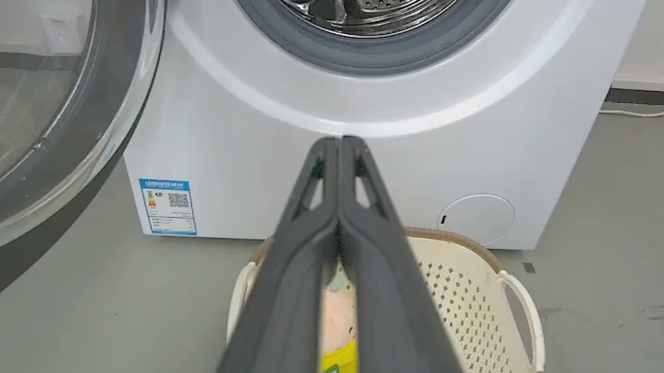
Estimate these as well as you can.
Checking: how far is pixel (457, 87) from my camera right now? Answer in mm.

534 mm

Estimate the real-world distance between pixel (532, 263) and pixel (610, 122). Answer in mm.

570 mm

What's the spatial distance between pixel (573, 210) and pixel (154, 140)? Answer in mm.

729 mm

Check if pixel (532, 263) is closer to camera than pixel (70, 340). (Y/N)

N

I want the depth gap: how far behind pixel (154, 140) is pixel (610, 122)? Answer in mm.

490 mm

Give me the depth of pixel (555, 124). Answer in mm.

548 mm

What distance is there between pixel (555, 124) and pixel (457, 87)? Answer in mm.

136 mm

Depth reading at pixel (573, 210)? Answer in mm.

828 mm

